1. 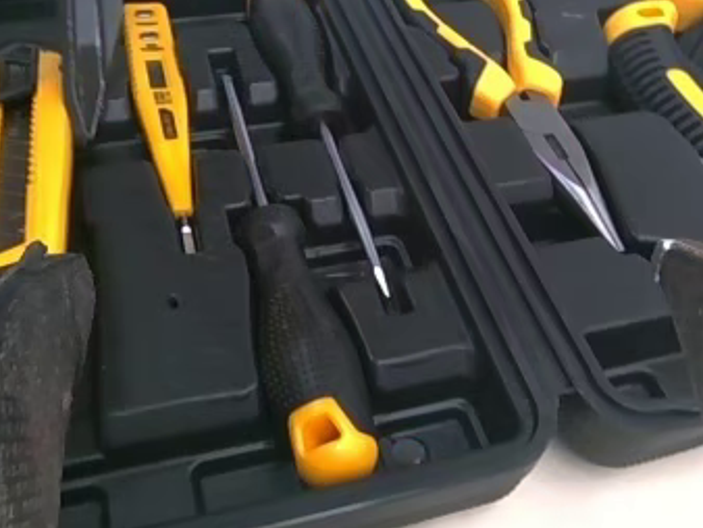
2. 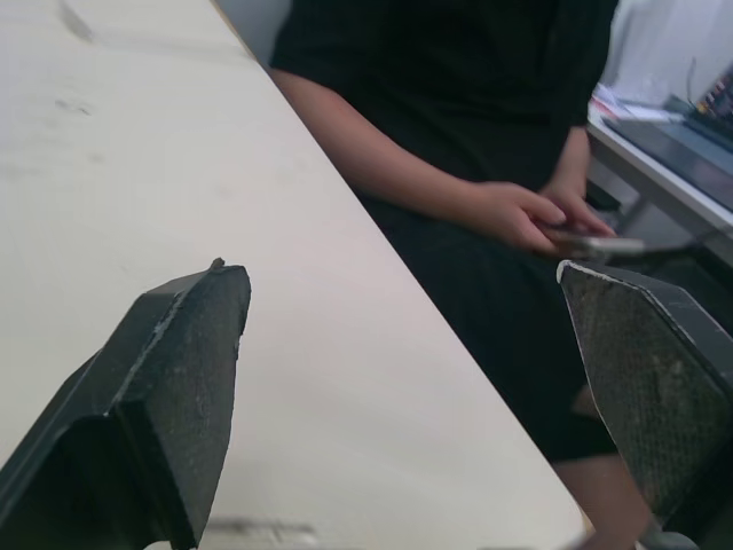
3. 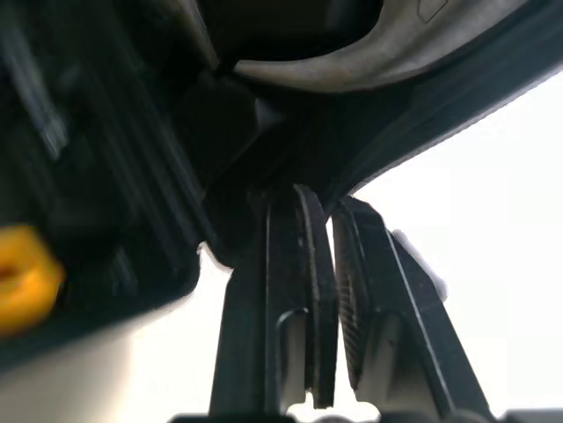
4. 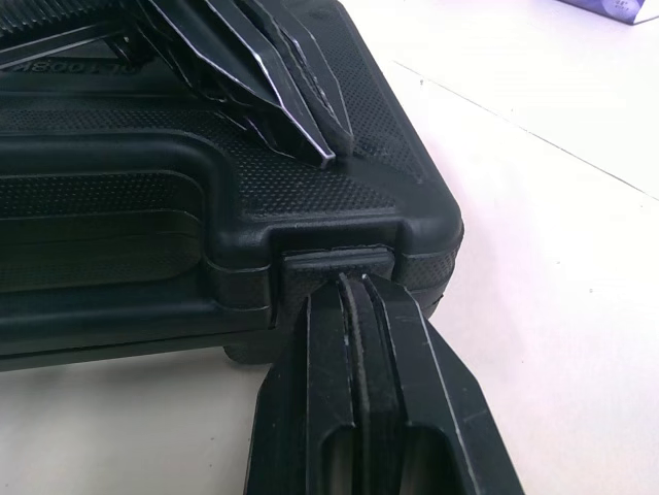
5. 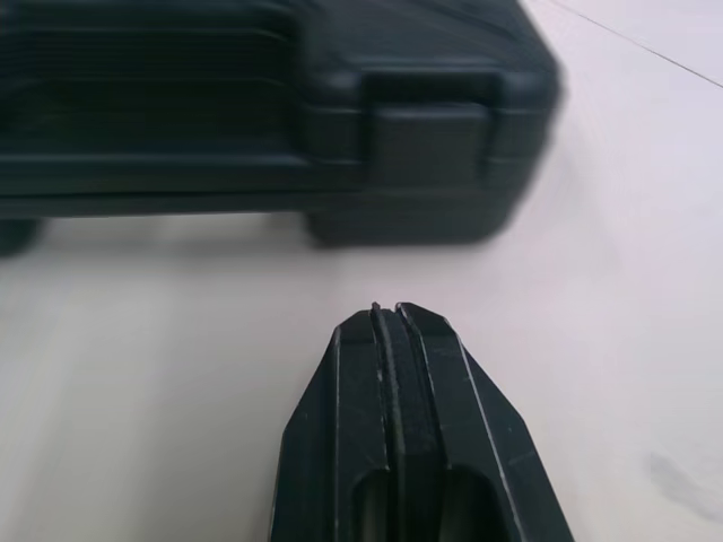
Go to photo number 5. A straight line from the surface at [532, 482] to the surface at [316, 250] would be 77 millimeters long.
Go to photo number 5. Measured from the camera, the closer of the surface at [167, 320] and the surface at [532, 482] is the surface at [532, 482].
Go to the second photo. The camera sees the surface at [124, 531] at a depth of 61 millimeters.
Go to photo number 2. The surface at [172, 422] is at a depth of 60 millimeters.
